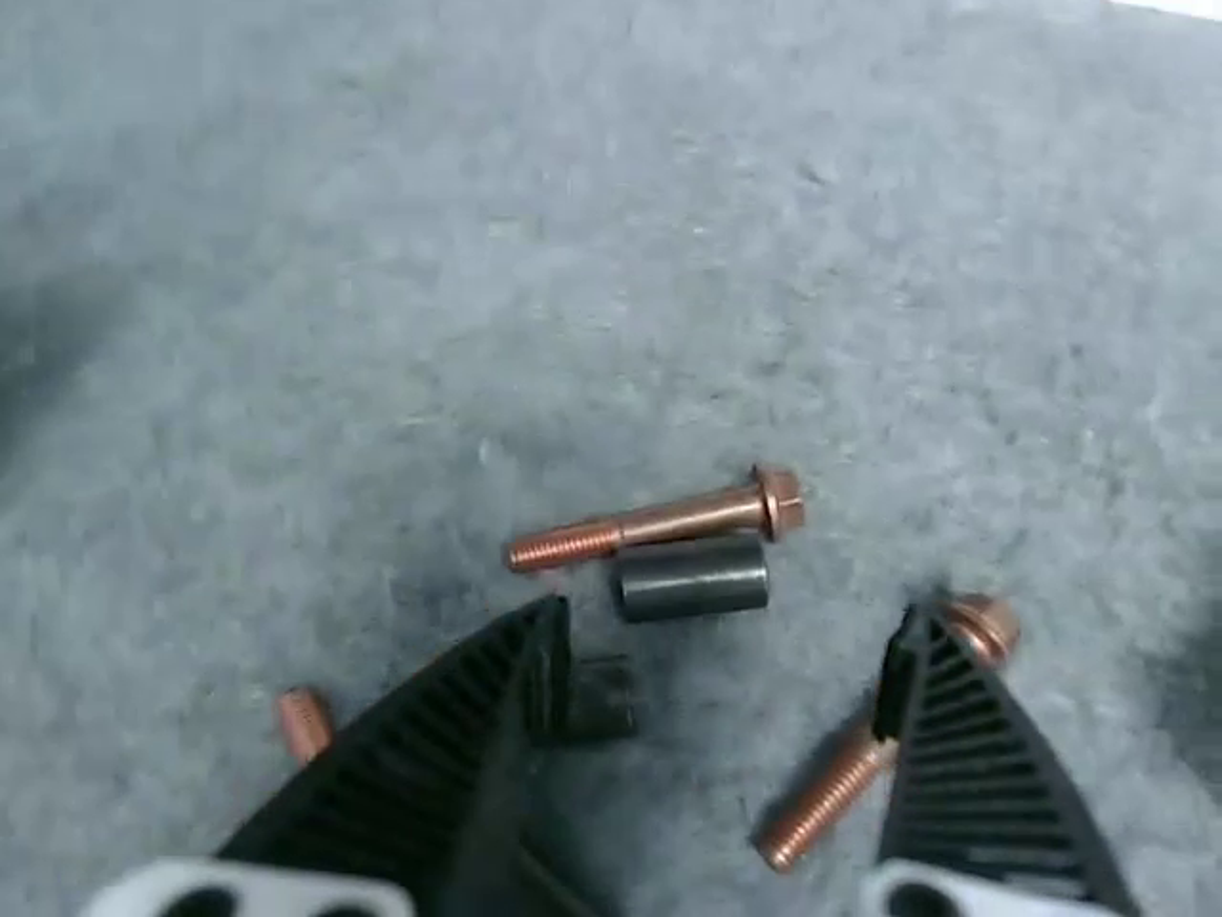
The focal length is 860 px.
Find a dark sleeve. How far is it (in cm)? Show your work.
Pixel: (692, 579)
Endpoints: (615, 588), (766, 569)
Apparent span = sqrt((766 - 615)^2 + (588 - 569)^2) = 152 px
Real span: about 3.5 cm
Distance from the camera = focal length * real span / apparent span = 860 * 3.5 / 152 = 19.8 cm
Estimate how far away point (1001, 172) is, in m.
0.294
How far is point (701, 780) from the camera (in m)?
0.180
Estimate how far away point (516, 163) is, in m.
0.308
